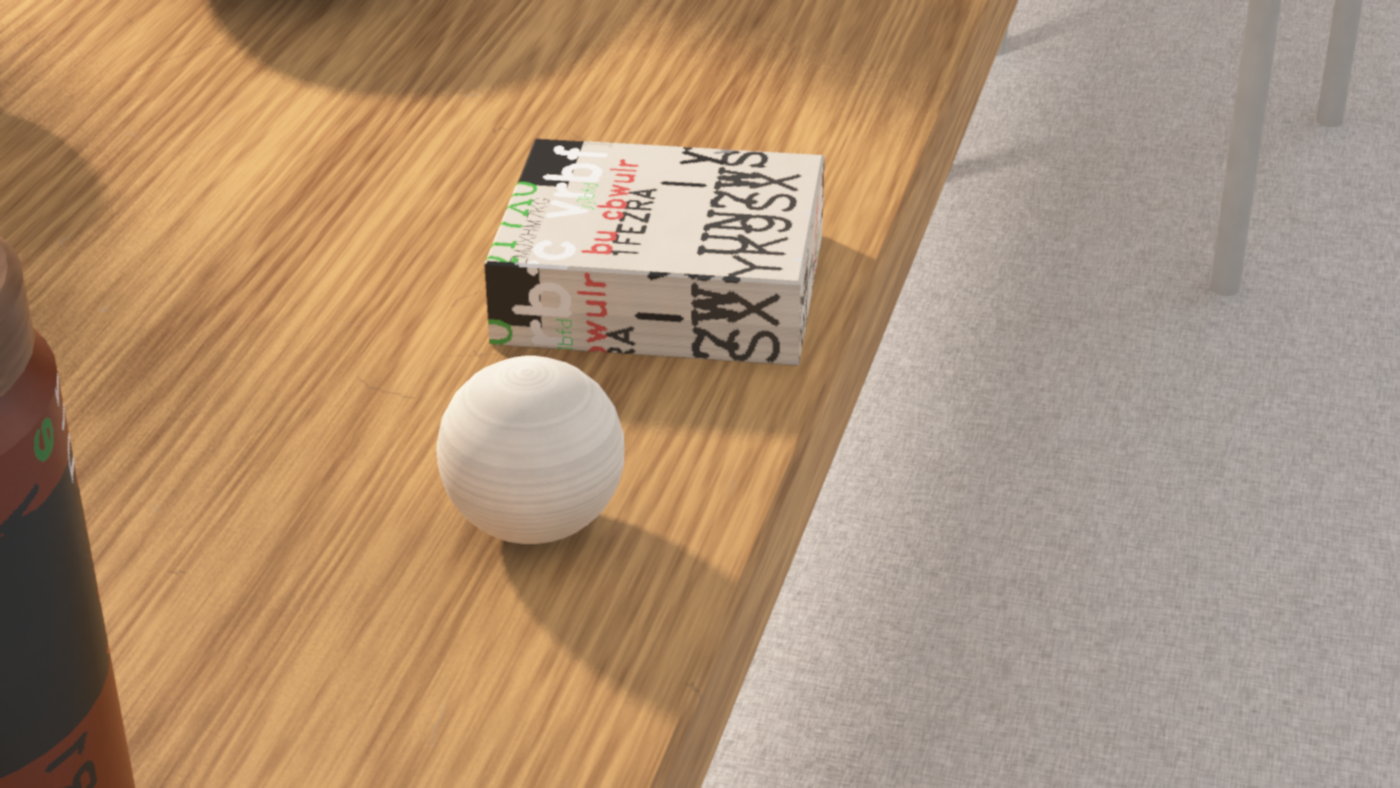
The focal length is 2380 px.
**Question:** Depth of the ball @ (530,450) from the viewer?
**Answer:** 521 millimeters

**Question:** From where the camera sits, does the spot at (1348,266) lie nearer than the box @ (658,252)? Write 1 for yes and 0 for no.
**Answer:** 0

**Question:** How much distance separates the camera from the spot at (1150,465)?
**Answer:** 2006 millimeters

**Question:** Would the spot at (698,310) be farther from the viewpoint than the spot at (567,78)? Write 1 for yes and 0 for no.
**Answer:** 0

**Question:** Report the depth value at the spot at (850,594).
**Answer:** 1864 millimeters

